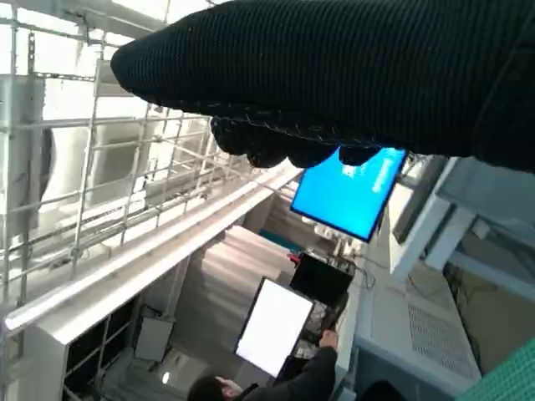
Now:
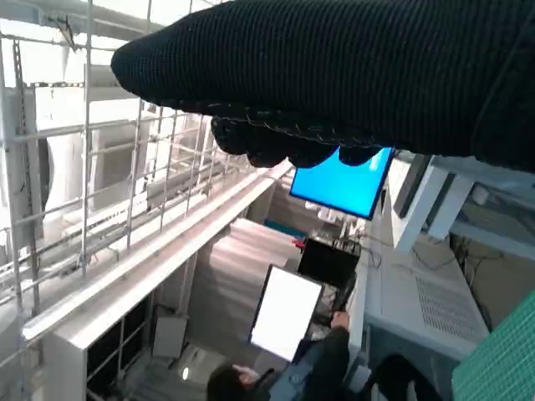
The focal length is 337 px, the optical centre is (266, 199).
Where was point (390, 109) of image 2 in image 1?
on the gripper
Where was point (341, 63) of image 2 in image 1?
on the gripper
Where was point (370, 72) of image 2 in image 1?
on the gripper
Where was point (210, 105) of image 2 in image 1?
on the gripper
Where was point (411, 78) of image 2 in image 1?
on the gripper
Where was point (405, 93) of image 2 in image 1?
on the gripper
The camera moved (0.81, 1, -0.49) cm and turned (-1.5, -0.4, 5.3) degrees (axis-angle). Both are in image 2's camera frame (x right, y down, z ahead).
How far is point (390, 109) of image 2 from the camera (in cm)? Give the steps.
Match in image 1: it moves with the camera, so can't triangulate
Estimated depth ≈ 5.8 cm
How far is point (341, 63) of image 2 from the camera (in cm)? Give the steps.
Match in image 1: it moves with the camera, so can't triangulate
Estimated depth ≈ 5.9 cm
